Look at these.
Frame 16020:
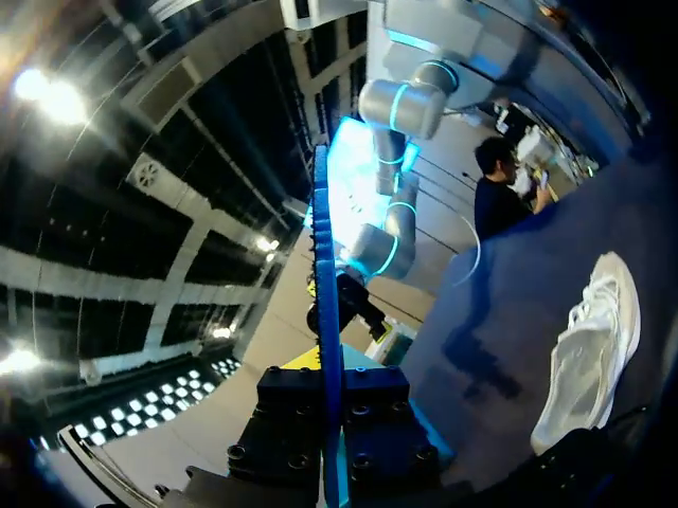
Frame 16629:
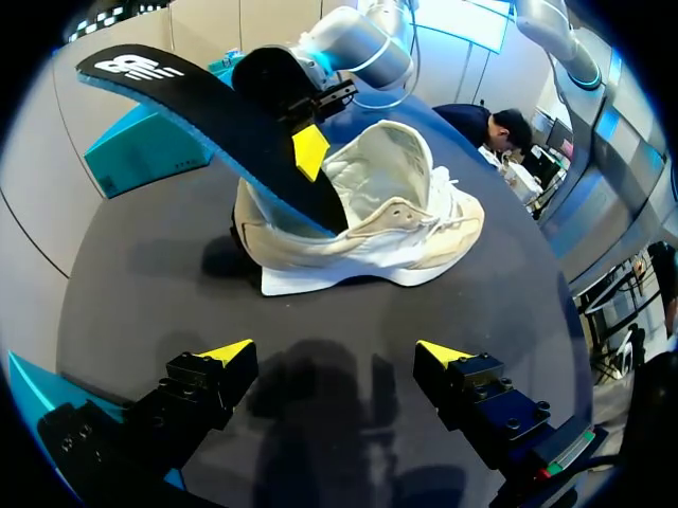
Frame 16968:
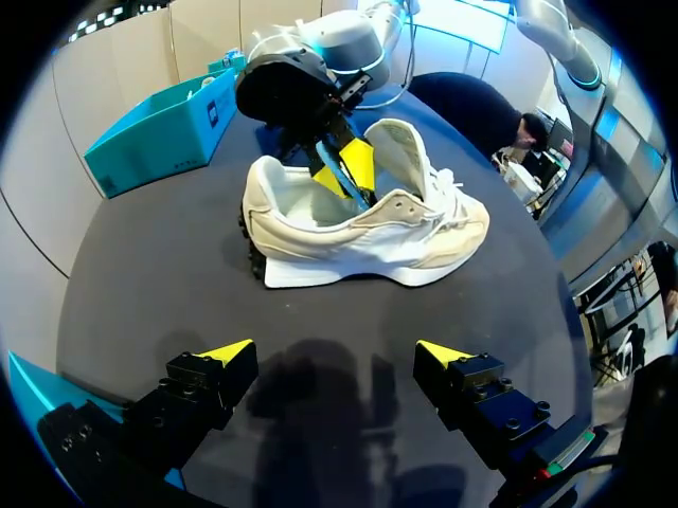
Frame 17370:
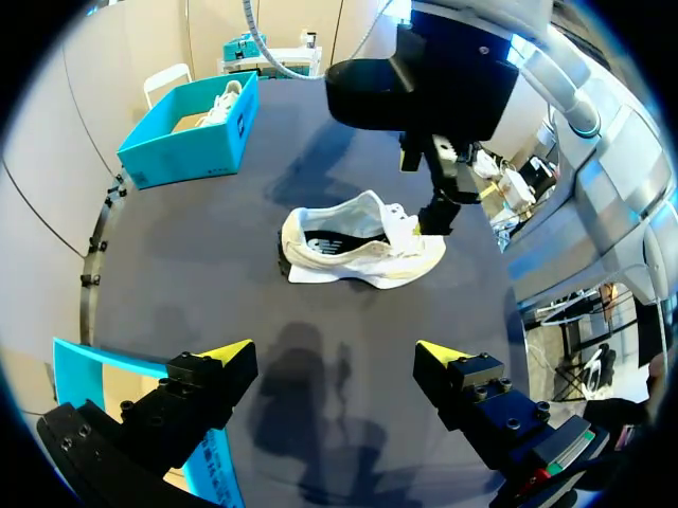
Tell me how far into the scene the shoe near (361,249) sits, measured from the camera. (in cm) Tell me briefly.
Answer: The scene depth at the shoe near (361,249) is 29 cm.
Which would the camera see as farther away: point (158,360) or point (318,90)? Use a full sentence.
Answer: Comparing point (318,90) and point (158,360), the more distant object is point (318,90).
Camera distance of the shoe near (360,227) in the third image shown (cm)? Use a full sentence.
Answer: Judging by eye, the shoe near (360,227) in the third image shown is 17 cm from the camera.
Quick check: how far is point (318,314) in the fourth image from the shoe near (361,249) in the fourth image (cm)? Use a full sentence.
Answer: The distance from point (318,314) in the fourth image to the shoe near (361,249) in the fourth image is 13 cm.
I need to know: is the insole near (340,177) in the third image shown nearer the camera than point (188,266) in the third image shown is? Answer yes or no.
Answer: Yes.
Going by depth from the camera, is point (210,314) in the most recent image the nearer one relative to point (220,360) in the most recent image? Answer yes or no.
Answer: No.
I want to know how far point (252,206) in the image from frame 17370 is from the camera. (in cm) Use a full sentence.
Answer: The range from the camera to point (252,206) in the image from frame 17370 is 41 cm.
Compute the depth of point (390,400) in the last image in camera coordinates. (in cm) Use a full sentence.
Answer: Along the camera's viewing axis, point (390,400) in the last image is 30 cm out.
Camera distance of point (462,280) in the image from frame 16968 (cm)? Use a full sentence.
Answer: Relative to the camera, point (462,280) in the image from frame 16968 sits at a depth of 25 cm.
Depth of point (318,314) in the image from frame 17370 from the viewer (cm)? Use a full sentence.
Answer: Along the camera's viewing axis, point (318,314) in the image from frame 17370 is 35 cm out.
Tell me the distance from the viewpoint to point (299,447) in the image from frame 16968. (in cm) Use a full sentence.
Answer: Looking through the camera, point (299,447) in the image from frame 16968 is about 14 cm away.
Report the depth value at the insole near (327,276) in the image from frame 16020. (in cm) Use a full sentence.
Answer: The camera's distance to the insole near (327,276) in the image from frame 16020 comes out to 8 cm.
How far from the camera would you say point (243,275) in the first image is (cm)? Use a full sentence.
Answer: Point (243,275) in the first image sits 585 cm from the camera.
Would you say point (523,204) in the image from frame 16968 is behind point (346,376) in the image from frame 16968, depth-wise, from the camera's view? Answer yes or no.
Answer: Yes.
